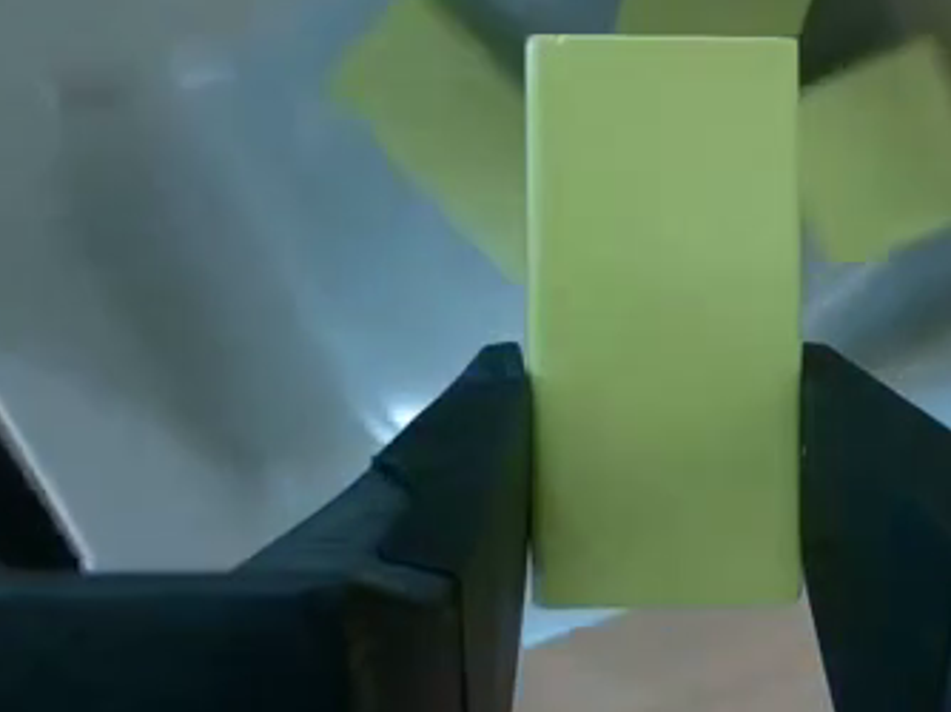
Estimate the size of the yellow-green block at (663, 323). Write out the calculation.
Real size ≈ 5.9 cm
Opposite edges: (661, 37), (665, 604)
Size in pixels = √((665 - 661)² + (604 - 37)²) = 567 px
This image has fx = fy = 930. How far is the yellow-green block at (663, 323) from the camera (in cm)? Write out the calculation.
Depth = focal length · real size / size in pixels = 930 · 5.9 / 567 = 9.7 cm
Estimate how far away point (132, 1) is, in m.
0.175
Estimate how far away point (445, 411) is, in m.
0.086
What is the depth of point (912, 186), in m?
0.151
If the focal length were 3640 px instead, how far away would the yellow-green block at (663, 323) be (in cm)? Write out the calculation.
Depth = focal length · real size / size in pixels = 3640 · 5.9 / 567 = 37.9 cm
